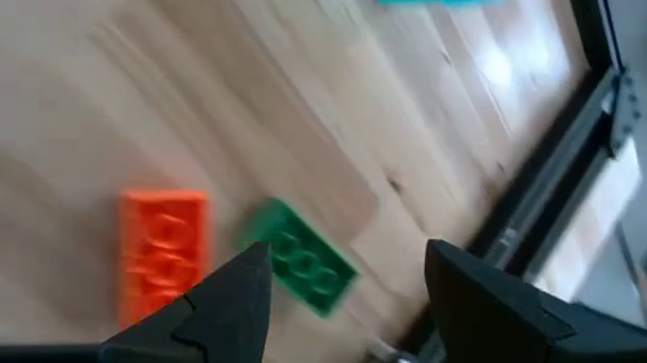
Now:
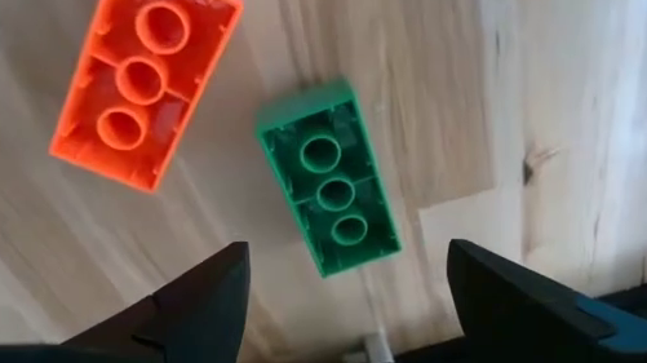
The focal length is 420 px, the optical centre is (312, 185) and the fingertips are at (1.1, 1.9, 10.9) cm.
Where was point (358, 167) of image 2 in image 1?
[309, 241]
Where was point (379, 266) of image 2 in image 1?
[351, 292]
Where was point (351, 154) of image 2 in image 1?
[301, 236]
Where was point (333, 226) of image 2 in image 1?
[313, 284]
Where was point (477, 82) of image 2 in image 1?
[337, 152]
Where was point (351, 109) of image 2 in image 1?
[288, 213]
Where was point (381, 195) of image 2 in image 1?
[330, 249]
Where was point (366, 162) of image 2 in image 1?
[312, 236]
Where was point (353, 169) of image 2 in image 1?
[306, 244]
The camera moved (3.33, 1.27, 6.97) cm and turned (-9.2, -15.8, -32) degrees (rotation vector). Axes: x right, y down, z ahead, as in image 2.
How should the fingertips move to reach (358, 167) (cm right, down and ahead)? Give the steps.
Same point in image 1: (309, 241)
Lens distortion: small
With the camera's turn undone = (309, 241) rotated by (9.2, 15.8, 32) degrees = (410, 199)
Shift in x = 410 - 358 = 52 px
Pixels from centre = 410 - 312 = 98 px
Depth = (focal length * move right - pixels from centre * move ahead) / shift = (420 * 3.33 - 98 * 6.97) / 52 = (1398.6 - 683.06) / 52 = 715.54 / 52 = 13.8 cm
Right of the camera = (x - centre x) * depth / focal length = (358 - 312) * 13.8 / 420 = 1.5 cm
Down from the camera = (y - centre y) * depth / focal length = (167 - 185) * 13.8 / 420 = -0.6 cm
Offset = (right, down, depth) - fingertips = (1.5, -0.6, 13.8) - (1.1, 1.9, 10.9) = (0.4, -2.5, 2.9) cm
If I closed now, would that point be between the fingertips? no
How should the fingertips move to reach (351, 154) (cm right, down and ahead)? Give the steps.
Same point in image 1: (301, 236)
Lens distortion: small
With the camera's turn undone = (301, 236) rotated by (9.2, 15.8, 32) degrees = (405, 190)
Shift in x = 405 - 351 = 54 px
Pixels from centre = 405 - 312 = 93 px
Depth = (focal length * move right - pixels from centre * move ahead) / shift = (420 * 3.33 - 93 * 6.97) / 54 = (1398.6 - 648.21) / 54 = 750.39 / 54 = 13.9 cm
Right of the camera = (x - centre x) * depth / focal length = (351 - 312) * 13.9 / 420 = 1.3 cm
Down from the camera = (y - centre y) * depth / focal length = (154 - 185) * 13.9 / 420 = -1.0 cm
Offset = (right, down, depth) - fingertips = (1.3, -1.0, 13.9) - (1.1, 1.9, 10.9) = (0.2, -2.9, 3.0) cm
If I closed now, would that point be between the fingertips? no
